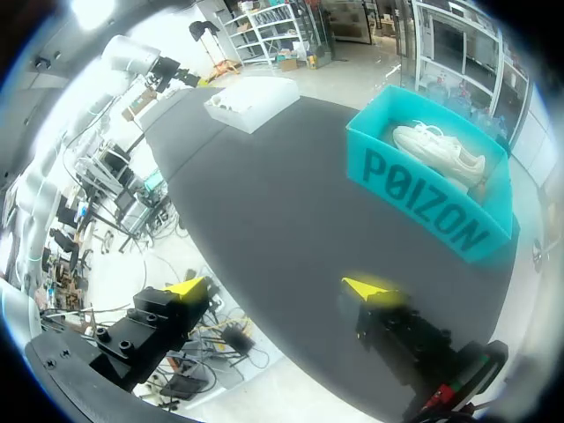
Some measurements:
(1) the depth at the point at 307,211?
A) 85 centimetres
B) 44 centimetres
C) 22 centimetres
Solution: B
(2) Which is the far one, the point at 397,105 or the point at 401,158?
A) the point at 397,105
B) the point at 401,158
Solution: A
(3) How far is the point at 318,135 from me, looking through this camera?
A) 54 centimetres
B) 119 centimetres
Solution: A
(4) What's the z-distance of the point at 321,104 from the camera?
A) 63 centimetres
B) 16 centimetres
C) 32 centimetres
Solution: A
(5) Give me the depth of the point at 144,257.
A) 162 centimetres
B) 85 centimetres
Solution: A
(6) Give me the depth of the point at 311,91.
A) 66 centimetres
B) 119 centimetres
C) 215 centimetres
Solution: C
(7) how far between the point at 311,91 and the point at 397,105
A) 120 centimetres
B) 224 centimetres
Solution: B
